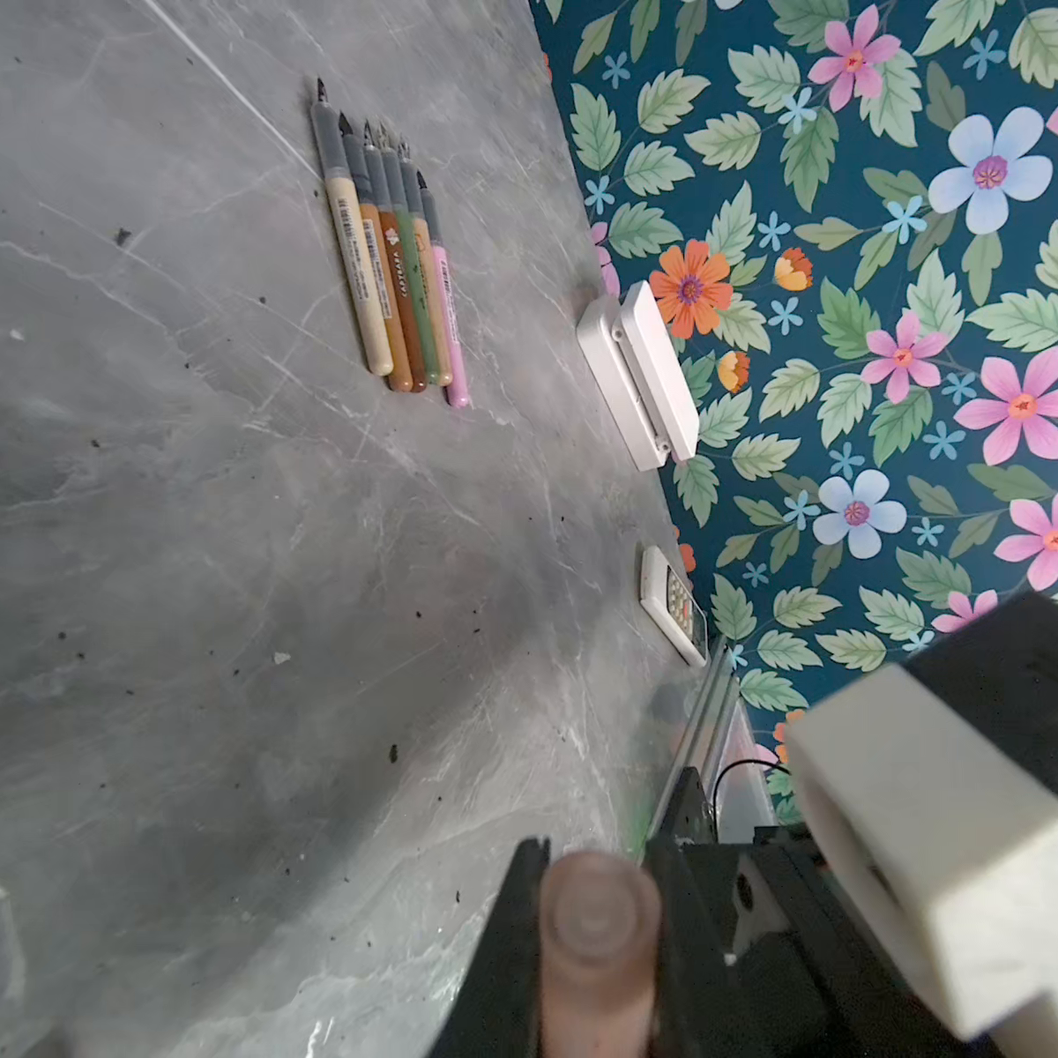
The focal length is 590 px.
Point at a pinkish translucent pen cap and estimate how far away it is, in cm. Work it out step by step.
Pixel: (599, 924)
Edge pixels: (540, 953), (657, 953)
Apparent size = 657 - 540 = 117 px
Actual size ~ 1.4 cm
Depth = focal length * actual size / apparent size = 590 * 1.4 / 117 = 7.1 cm
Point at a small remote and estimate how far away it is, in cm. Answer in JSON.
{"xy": [675, 605], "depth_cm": 52.4}
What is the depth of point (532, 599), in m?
0.35
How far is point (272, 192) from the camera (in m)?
0.24
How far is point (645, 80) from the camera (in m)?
0.58
